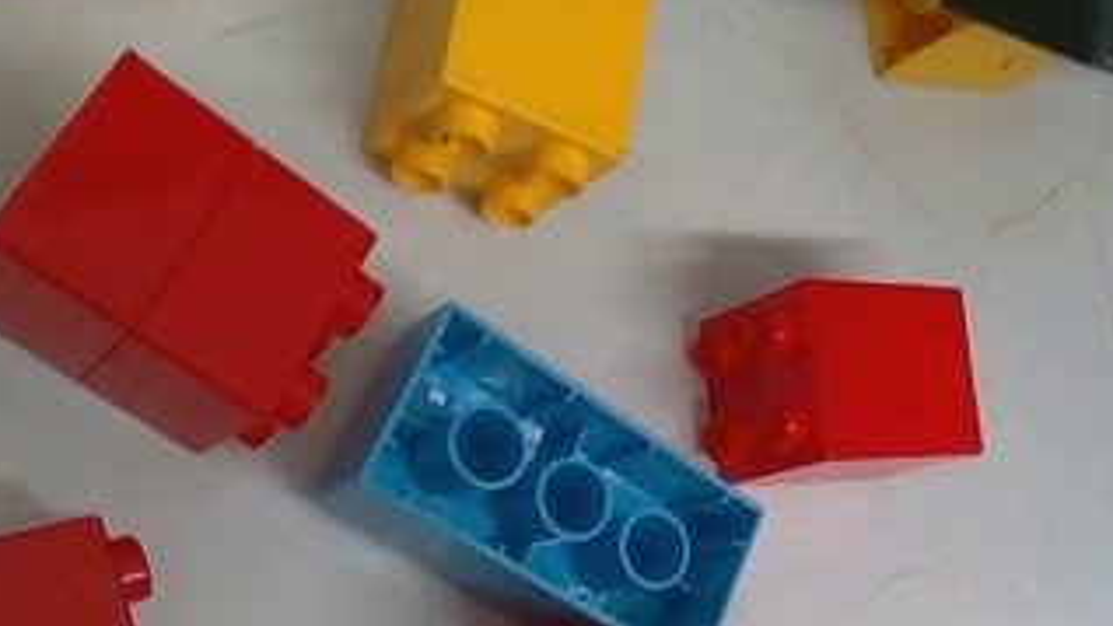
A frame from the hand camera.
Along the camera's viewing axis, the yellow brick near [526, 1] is 20.7 centimetres out.
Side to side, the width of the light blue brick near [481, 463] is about 3.5 centimetres.
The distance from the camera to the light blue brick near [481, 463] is 21.0 centimetres.
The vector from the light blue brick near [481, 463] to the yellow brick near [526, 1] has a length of 7.0 centimetres.
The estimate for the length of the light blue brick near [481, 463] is 6.5 centimetres.
